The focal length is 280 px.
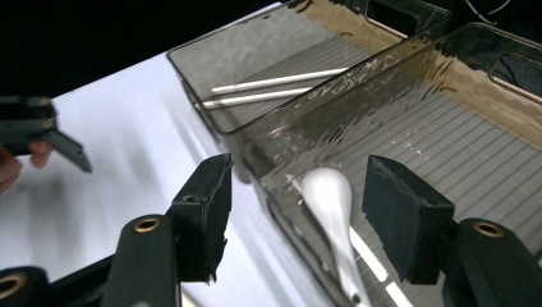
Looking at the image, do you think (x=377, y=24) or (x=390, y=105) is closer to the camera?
(x=390, y=105)

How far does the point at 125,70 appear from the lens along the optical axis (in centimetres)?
43.7

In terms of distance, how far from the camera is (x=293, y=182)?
26.5 cm

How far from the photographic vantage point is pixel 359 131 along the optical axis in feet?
0.929

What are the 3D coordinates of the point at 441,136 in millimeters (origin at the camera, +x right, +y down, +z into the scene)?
(171, -17, 277)

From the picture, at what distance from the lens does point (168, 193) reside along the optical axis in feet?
0.918

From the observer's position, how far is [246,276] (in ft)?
0.717

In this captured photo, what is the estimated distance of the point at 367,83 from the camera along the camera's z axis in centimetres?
24.6

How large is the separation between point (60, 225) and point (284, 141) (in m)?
0.240

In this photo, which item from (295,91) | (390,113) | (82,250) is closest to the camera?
(82,250)

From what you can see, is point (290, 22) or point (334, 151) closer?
point (334, 151)

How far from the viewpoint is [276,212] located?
20.1 centimetres

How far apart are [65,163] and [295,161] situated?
0.277 meters

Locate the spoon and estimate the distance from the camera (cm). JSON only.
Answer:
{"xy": [329, 197], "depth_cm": 23.3}

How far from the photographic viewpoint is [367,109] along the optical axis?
0.880ft

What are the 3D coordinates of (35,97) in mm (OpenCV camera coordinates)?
(-201, -47, 235)

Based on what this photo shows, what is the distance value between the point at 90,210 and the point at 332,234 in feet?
0.795

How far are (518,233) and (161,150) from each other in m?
0.337
